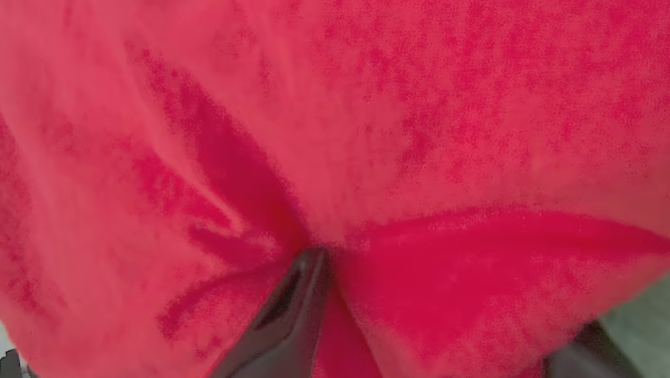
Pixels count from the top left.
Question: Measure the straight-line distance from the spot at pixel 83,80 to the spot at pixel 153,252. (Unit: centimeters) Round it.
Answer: 5

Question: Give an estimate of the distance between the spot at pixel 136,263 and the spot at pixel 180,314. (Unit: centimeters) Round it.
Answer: 2

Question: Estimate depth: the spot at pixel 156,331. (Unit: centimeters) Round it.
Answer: 15

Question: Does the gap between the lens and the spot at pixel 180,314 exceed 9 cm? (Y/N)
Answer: Y

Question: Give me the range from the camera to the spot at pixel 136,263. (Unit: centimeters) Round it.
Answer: 15

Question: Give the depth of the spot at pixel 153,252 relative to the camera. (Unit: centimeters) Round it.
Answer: 14

